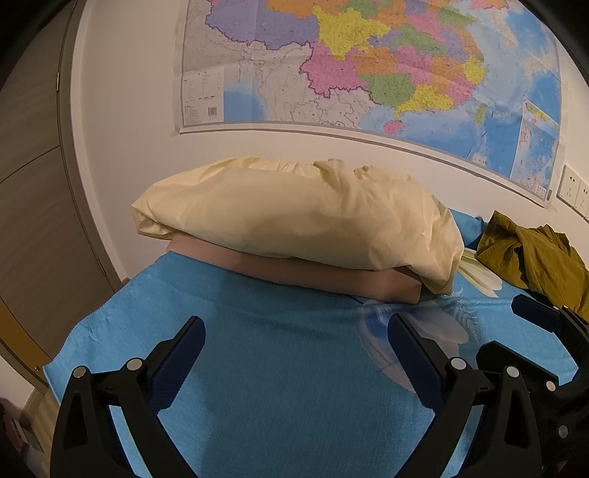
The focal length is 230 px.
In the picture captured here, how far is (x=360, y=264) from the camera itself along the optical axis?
0.678ft

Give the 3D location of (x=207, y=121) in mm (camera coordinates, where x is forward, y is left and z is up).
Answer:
(429, 196, 297)

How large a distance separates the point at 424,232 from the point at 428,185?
0.201 m

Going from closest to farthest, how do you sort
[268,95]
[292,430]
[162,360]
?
[162,360]
[292,430]
[268,95]

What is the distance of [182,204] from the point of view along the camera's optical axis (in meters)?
0.262

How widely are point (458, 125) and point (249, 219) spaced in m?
0.382

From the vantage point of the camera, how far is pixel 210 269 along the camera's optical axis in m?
0.267

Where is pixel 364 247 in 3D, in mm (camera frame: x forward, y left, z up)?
(203, -65, 4)

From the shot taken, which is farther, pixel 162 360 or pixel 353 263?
pixel 353 263

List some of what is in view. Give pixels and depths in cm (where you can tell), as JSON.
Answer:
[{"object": "pale yellow pillow", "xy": [295, 217], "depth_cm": 22.0}, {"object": "large map", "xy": [368, 66], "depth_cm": 27.3}, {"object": "olive-green garment", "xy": [534, 257]}, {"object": "blue bedspread", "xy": [280, 386], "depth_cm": 16.1}]

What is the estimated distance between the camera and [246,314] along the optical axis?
219 mm

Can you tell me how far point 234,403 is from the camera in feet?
0.480

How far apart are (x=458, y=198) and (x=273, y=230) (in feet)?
1.225

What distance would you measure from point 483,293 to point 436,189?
21.6 cm

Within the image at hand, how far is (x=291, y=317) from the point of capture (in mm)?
218

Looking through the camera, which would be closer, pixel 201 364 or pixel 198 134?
pixel 201 364

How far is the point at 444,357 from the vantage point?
0.222 ft

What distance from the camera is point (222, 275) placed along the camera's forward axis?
0.853 ft
